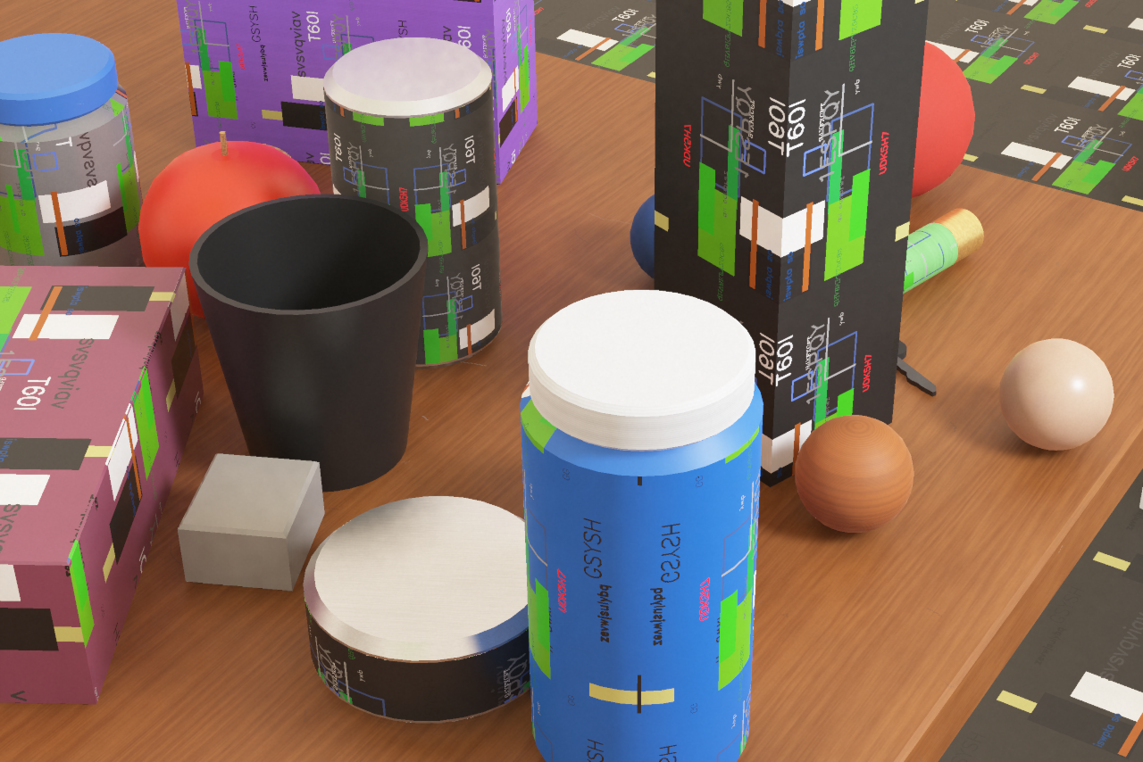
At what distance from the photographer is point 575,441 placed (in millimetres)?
567

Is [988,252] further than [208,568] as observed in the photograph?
Yes

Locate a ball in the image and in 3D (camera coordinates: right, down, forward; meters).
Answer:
[854,474], at (0.100, 0.033, 0.720)

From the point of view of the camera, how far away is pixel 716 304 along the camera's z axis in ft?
2.473

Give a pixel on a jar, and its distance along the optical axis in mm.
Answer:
(66, 156), 851 mm

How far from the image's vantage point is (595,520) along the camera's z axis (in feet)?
1.877

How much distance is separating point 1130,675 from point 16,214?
4.547 feet

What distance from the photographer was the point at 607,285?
0.895 m

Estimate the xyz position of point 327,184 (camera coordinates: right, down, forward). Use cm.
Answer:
(-11.7, -9.4, 97.6)

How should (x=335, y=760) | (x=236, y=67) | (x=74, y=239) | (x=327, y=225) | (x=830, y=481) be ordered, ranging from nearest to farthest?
1. (x=335, y=760)
2. (x=830, y=481)
3. (x=327, y=225)
4. (x=74, y=239)
5. (x=236, y=67)

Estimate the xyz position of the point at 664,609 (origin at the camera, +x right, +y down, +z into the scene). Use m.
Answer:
(0.027, 0.066, 0.587)

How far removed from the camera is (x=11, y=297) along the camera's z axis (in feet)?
2.551

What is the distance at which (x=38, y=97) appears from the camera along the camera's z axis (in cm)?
83.7

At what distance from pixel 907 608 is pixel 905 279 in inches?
7.94

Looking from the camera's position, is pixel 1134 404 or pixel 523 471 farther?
pixel 1134 404

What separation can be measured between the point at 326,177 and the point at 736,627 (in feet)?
1.454

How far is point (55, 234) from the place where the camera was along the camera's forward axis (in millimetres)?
868

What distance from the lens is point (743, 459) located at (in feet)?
1.885

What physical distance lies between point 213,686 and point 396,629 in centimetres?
7.5
